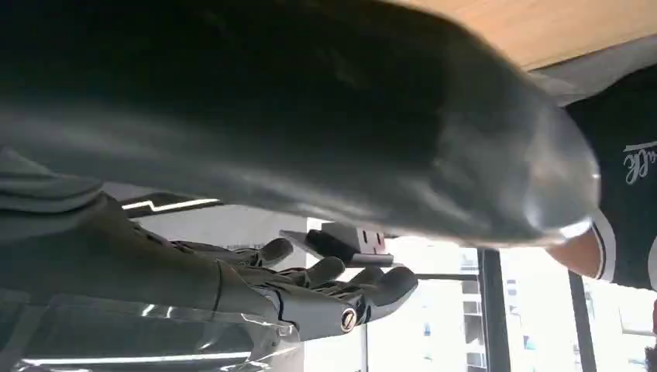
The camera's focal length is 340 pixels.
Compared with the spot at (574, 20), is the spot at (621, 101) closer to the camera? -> No.
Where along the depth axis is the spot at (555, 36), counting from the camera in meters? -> 0.427
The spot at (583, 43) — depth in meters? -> 0.446
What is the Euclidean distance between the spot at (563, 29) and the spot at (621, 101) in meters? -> 0.324
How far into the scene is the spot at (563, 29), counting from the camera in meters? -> 0.409
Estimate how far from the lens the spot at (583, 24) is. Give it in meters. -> 0.400
